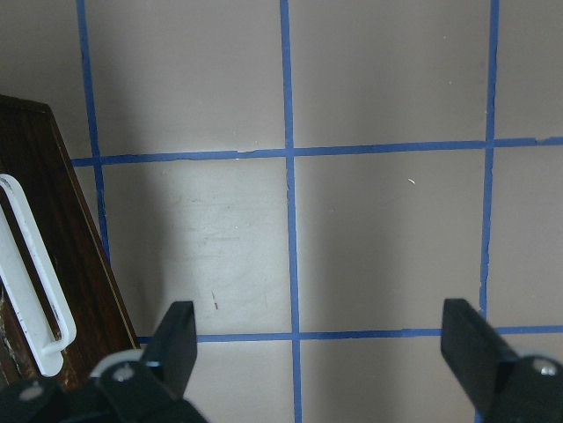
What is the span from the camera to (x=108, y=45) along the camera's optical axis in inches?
18.86

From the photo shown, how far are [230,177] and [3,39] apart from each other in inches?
12.19

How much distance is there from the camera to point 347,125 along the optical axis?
48.7 centimetres

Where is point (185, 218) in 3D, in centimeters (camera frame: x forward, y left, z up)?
(51.3, 12.9, -1.1)

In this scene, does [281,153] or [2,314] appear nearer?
[2,314]

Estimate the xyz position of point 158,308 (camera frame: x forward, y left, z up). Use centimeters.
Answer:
(53.4, 16.9, -12.8)

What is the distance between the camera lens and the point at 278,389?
0.55 meters

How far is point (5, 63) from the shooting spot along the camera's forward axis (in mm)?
486

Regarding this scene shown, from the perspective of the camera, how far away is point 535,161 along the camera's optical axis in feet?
1.60

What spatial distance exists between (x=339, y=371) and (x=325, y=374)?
19 millimetres

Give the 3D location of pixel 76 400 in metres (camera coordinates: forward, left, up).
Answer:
(0.098, 0.051, -0.046)

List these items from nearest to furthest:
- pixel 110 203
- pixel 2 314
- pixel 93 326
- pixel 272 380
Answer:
pixel 2 314 < pixel 93 326 < pixel 110 203 < pixel 272 380

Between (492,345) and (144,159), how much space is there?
1.518 feet

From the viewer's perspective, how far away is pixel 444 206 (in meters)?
0.50

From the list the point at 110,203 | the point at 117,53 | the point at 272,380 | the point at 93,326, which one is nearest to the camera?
the point at 93,326

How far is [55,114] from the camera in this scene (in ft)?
1.62

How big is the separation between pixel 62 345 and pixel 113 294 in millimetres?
152

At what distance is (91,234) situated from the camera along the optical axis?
0.50m

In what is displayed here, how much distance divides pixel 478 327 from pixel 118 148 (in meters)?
0.47

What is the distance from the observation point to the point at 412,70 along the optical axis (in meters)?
0.47

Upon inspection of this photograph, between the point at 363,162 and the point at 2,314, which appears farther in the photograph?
the point at 363,162

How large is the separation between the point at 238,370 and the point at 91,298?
21.0 centimetres
